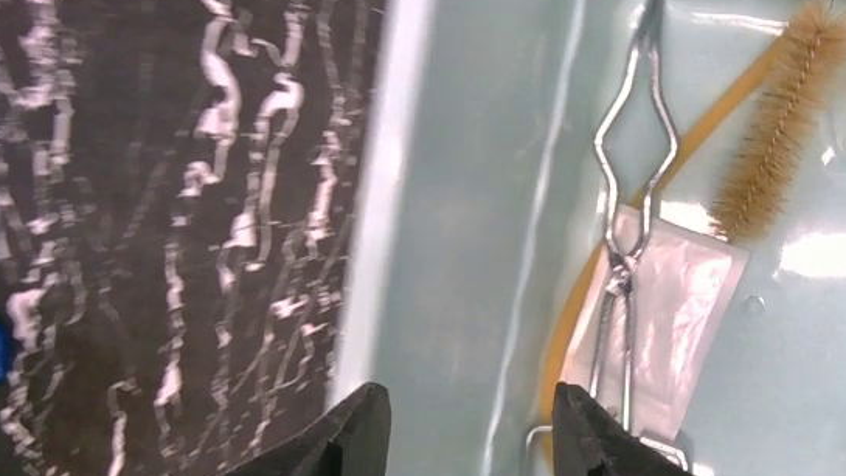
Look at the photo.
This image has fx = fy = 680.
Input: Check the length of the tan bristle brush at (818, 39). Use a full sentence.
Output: The estimate for the length of the tan bristle brush at (818, 39) is 0.093 meters.
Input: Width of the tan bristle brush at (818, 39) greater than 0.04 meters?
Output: Nope
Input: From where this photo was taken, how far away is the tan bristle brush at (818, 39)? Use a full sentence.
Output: In this image, the depth of the tan bristle brush at (818, 39) is roughly 0.251 meters.
